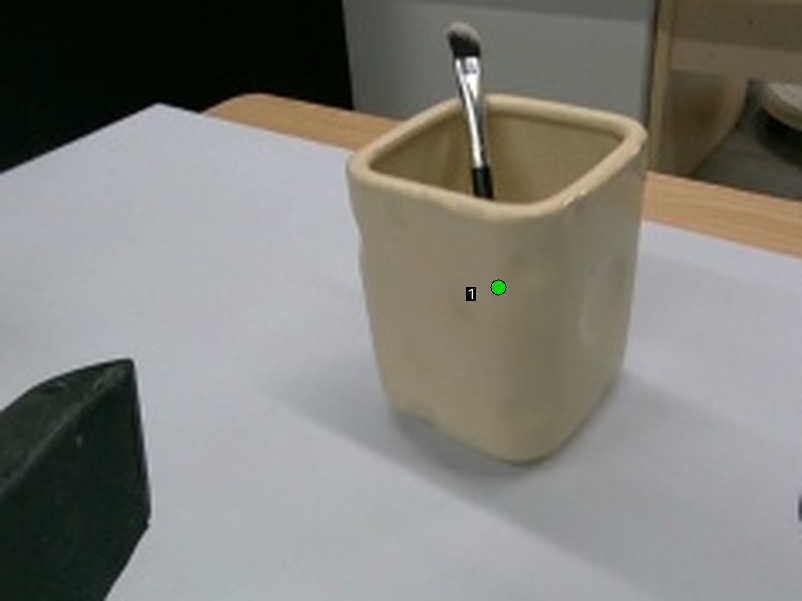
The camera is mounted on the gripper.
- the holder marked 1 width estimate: 9.5 cm
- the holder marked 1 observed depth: 21.3 cm
